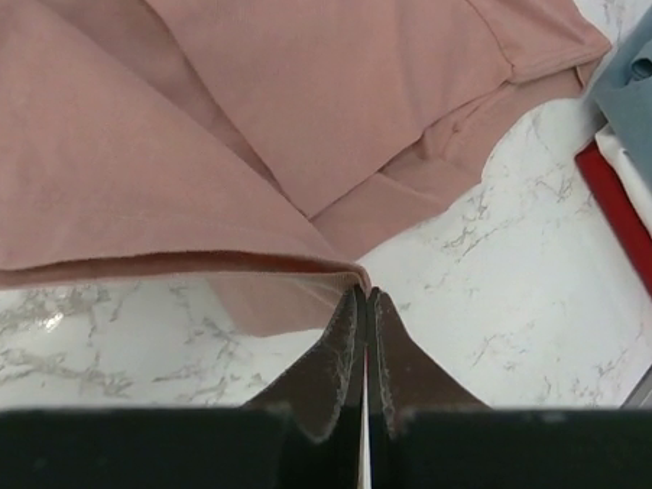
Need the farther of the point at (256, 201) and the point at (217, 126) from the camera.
The point at (217, 126).
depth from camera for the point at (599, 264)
16.5 in.
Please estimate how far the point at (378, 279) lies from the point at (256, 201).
5.1 in.
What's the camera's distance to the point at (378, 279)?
13.6 in.
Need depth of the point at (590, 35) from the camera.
15.4 in.
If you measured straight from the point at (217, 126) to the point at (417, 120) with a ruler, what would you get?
4.9 in.
